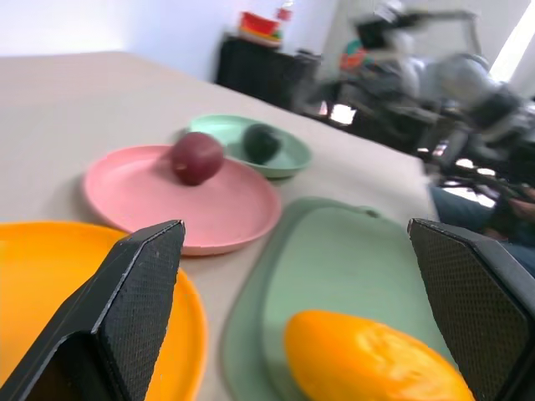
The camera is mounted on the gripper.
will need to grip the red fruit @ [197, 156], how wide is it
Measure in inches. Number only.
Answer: 2.5
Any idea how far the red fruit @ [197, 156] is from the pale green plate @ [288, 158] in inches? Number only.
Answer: 7.3
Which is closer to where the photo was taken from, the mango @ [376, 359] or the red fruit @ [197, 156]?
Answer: mango
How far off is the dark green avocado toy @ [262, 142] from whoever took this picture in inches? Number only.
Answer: 18.2
